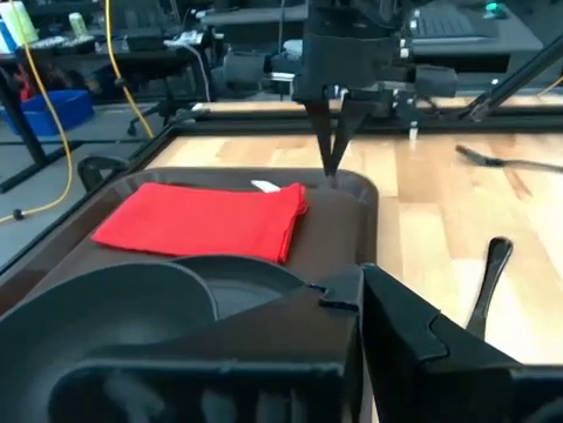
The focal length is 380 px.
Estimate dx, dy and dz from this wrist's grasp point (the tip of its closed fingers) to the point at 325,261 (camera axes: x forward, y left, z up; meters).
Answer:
(0.264, -0.025, -0.029)

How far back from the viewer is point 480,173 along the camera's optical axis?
1.567 ft

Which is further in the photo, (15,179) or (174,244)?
(15,179)

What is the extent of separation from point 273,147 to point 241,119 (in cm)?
12.5

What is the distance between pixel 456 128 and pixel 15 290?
60.3cm

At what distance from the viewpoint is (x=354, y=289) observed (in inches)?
3.24

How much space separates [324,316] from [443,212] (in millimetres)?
394

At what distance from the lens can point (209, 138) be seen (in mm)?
667

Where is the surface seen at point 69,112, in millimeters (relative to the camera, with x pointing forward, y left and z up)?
(3239, 1726, 811)

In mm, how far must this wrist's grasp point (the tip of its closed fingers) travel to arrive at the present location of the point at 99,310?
230

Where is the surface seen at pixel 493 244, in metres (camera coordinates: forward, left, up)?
(0.364, -0.213, -0.034)

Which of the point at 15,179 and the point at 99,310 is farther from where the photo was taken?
the point at 15,179

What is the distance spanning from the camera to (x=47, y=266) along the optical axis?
0.407m

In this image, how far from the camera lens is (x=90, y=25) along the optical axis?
2.261m

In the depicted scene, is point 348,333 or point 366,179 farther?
point 366,179

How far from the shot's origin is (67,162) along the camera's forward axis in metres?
2.752

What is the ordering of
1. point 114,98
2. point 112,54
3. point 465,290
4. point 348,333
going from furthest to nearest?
1. point 114,98
2. point 112,54
3. point 465,290
4. point 348,333

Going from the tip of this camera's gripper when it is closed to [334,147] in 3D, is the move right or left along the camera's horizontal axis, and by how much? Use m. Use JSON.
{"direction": "right", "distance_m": 0.030}

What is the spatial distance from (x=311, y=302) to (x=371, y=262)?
10.85 inches

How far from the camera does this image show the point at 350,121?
319 mm

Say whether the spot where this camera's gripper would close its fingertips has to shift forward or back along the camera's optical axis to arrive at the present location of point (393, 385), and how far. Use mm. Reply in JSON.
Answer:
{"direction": "back", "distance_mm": 44}

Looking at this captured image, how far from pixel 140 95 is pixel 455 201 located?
3.357m

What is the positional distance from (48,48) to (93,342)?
205.4 cm

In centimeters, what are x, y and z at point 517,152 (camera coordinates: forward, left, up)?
(51.2, -33.6, 8.4)

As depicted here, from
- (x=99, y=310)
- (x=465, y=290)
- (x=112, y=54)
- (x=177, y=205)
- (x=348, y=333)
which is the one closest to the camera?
(x=348, y=333)

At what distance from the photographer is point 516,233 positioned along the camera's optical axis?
0.376m

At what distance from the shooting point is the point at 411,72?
297 mm
